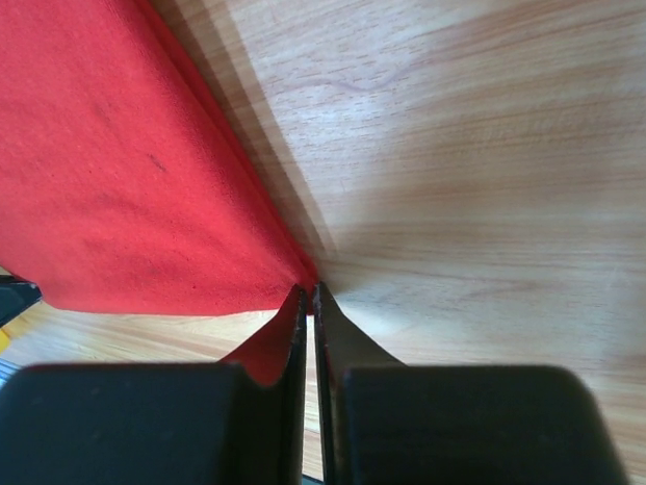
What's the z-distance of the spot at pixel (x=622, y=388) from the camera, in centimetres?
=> Looks like 11.5 centimetres.
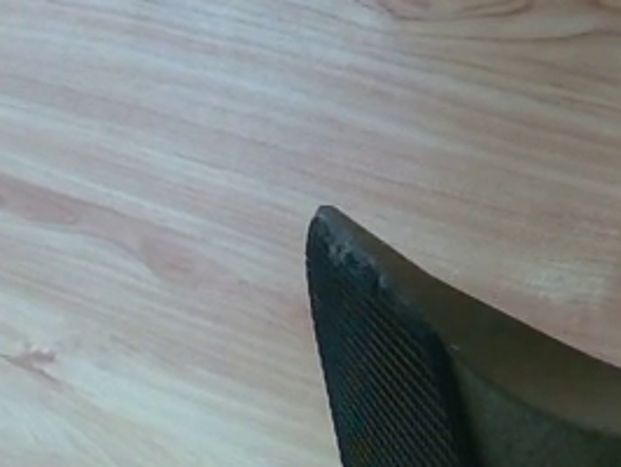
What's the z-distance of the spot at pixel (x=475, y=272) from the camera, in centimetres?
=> Looks like 25.0 centimetres.
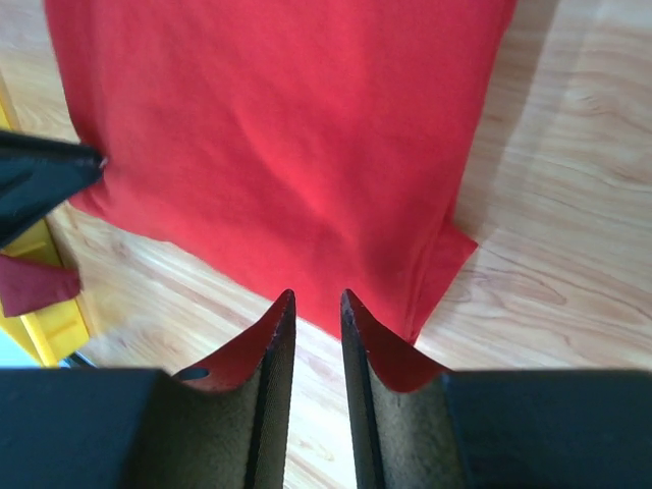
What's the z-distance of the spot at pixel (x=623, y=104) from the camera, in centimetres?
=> Looks like 12.0 centimetres.
